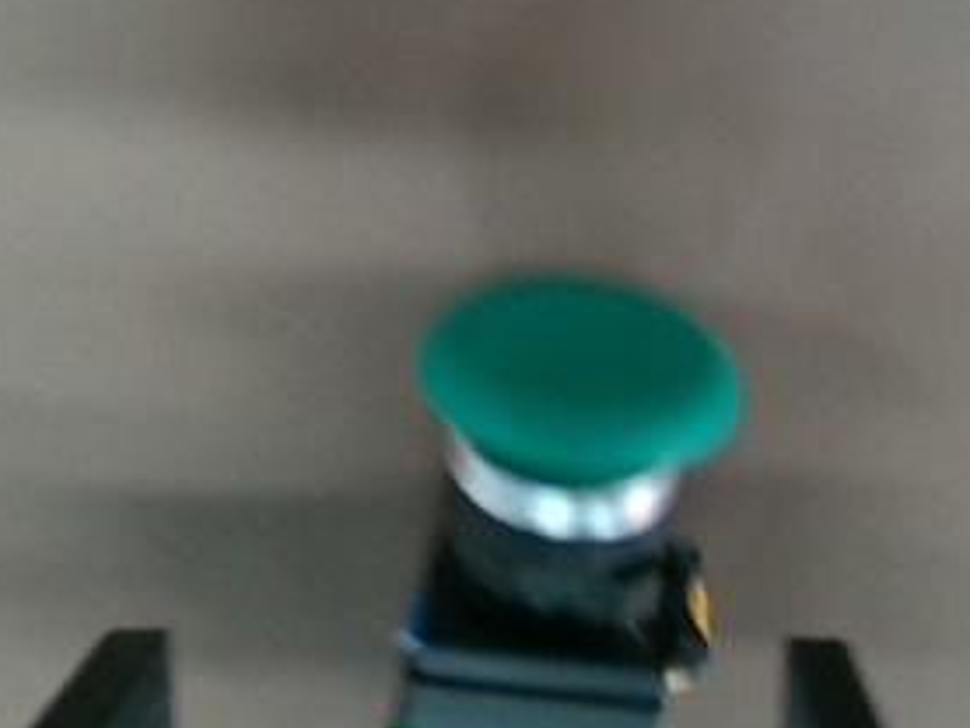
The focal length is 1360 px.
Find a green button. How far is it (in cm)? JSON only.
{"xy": [572, 376], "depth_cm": 15.8}
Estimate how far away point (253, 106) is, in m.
0.171
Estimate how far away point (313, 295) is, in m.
0.180
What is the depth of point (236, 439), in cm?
18.7
